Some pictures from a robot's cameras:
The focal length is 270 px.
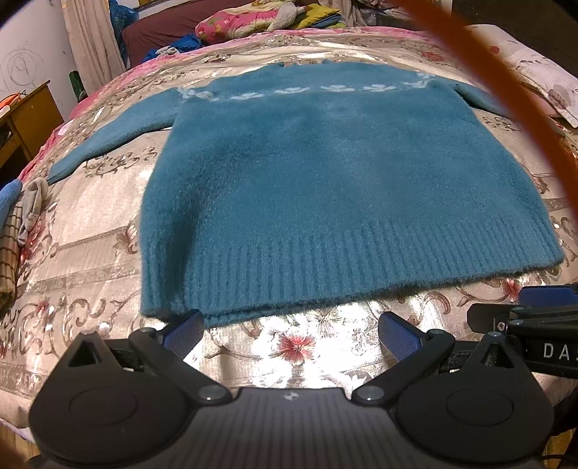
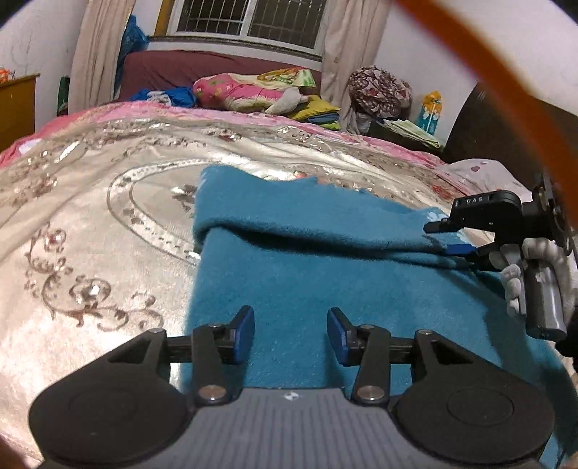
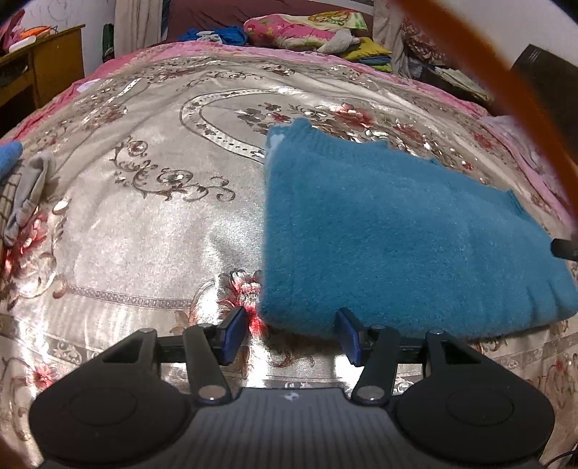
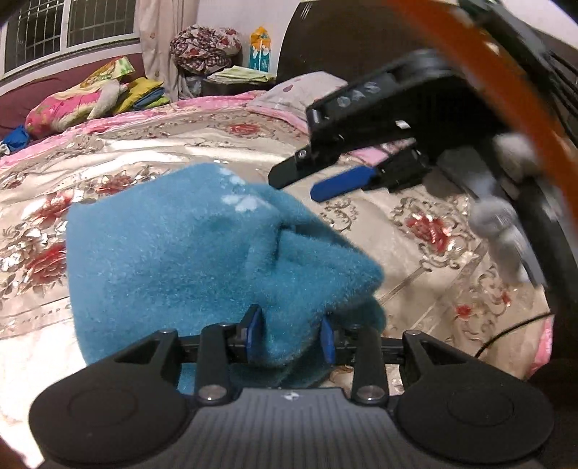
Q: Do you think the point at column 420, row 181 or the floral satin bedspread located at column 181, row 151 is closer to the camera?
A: The point at column 420, row 181
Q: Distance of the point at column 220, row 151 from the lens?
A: Approx. 22 inches
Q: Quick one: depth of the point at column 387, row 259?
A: Approx. 13 inches
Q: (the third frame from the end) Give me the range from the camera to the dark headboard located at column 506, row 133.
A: Approx. 38 inches
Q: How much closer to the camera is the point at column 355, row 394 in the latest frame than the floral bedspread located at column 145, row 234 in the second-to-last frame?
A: 6 inches
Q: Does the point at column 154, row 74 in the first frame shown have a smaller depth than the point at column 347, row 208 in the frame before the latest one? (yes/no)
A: No
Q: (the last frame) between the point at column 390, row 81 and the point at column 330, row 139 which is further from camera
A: The point at column 330, row 139
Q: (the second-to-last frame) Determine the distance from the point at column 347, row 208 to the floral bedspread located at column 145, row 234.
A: Approx. 7 inches
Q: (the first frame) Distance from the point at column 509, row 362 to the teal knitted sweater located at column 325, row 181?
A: Approx. 8 inches
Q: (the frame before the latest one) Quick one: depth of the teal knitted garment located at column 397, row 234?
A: Approx. 8 inches
